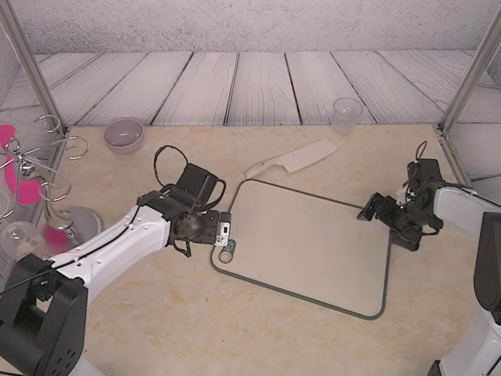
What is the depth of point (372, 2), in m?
0.980
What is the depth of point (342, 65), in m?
1.112
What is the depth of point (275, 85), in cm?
116.5
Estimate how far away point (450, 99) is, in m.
1.197
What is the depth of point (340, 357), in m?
0.822
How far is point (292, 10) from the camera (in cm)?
99.5
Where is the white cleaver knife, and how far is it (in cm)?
(291, 161), 115.1 cm
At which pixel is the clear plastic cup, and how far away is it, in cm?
(346, 109), 122.1 cm
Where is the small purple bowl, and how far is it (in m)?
(123, 135), 1.179 m
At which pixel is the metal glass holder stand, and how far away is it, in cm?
(31, 157), 78.3 cm
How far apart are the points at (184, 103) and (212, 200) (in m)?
0.314
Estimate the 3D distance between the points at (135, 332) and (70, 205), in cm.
37.9
